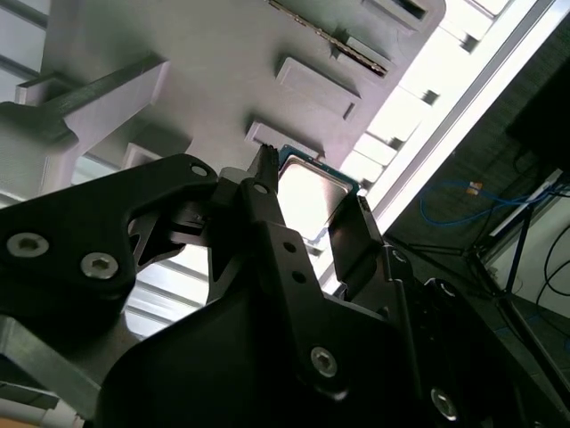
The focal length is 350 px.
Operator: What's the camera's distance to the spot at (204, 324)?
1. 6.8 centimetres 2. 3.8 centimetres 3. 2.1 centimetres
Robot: 1. 6.8 centimetres
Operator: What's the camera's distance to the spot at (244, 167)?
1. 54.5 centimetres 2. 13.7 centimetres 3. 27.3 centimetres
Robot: 3. 27.3 centimetres
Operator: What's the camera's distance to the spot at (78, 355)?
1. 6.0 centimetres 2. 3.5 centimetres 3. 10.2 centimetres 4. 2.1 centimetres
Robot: 1. 6.0 centimetres
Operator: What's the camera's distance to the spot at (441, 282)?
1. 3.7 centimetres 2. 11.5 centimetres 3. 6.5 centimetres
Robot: 2. 11.5 centimetres
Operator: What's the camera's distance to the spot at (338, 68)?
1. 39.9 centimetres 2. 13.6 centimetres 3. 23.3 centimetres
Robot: 3. 23.3 centimetres
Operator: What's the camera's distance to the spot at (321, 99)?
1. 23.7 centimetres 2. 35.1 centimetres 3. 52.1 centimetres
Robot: 1. 23.7 centimetres
